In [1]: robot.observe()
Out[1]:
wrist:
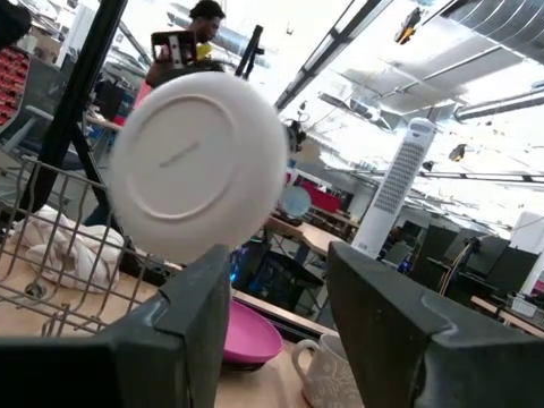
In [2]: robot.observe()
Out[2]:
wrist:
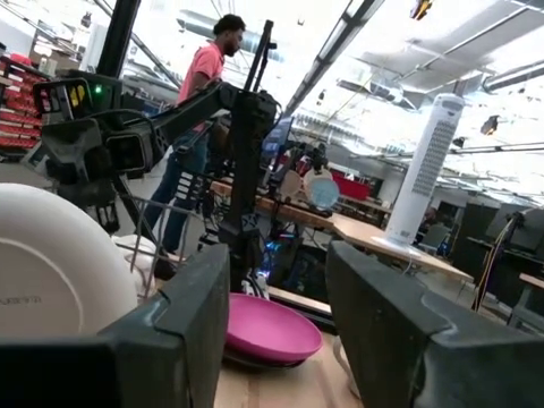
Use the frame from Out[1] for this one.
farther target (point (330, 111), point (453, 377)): point (330, 111)
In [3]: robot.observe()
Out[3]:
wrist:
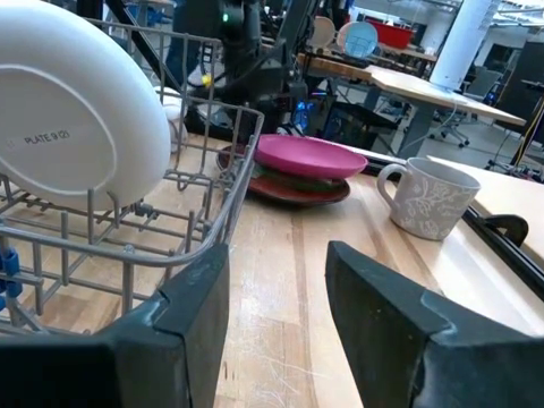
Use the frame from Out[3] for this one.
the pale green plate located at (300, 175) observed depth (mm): 520
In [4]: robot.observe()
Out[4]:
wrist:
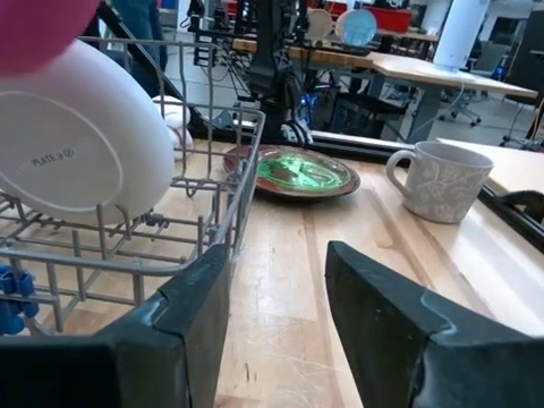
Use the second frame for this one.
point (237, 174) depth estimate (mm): 713
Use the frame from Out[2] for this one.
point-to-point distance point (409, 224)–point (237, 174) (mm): 1951
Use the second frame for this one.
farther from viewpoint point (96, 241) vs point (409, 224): point (409, 224)
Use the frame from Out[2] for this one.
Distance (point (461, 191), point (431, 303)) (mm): 6052
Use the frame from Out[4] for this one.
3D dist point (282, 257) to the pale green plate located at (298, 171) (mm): 227
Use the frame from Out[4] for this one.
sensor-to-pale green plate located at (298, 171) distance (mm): 594
